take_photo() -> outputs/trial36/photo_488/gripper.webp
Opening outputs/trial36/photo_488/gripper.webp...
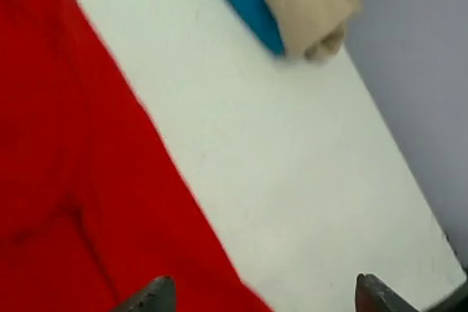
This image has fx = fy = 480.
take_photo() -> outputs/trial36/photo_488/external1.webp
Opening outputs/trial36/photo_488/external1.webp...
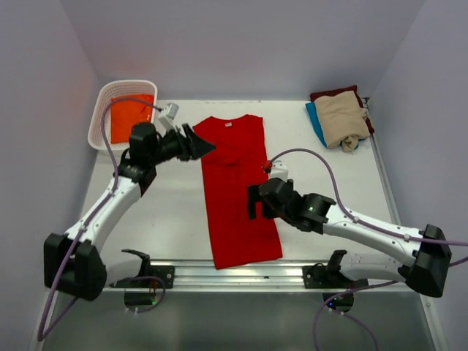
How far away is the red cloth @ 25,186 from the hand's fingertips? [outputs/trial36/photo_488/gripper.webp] Approx. 0.270 m
